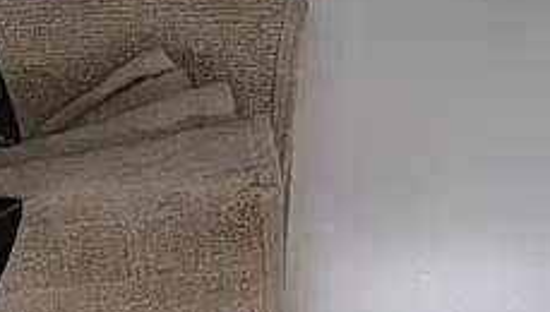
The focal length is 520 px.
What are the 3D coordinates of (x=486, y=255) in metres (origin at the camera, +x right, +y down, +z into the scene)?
(0.108, 0.052, 0.288)

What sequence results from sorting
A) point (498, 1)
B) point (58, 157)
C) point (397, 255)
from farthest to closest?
point (397, 255)
point (498, 1)
point (58, 157)

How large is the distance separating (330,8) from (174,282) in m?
0.133

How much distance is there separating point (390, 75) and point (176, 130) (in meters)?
0.100

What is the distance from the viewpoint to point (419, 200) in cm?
26.8

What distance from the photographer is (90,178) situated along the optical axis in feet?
0.618

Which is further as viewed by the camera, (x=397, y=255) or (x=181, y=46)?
(x=397, y=255)

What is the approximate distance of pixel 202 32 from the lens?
0.671ft

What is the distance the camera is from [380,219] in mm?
269

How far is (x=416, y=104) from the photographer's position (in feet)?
0.811

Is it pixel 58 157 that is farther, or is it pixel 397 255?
pixel 397 255

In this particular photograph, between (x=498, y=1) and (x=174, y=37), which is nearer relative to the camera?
(x=174, y=37)

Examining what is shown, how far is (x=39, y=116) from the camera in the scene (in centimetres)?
19.3

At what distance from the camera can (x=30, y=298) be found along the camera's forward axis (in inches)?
8.18

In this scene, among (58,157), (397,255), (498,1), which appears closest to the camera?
(58,157)

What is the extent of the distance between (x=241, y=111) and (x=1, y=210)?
0.100 meters

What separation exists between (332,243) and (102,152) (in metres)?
0.131

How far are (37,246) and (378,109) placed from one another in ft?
0.524

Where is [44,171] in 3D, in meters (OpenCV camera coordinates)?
(-0.085, 0.006, 0.181)

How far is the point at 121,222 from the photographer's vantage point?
0.205 metres

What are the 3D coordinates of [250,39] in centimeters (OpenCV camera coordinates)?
(-1.0, -4.6, 20.8)

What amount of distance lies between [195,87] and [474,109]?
12.9 cm

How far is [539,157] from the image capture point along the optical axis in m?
0.269
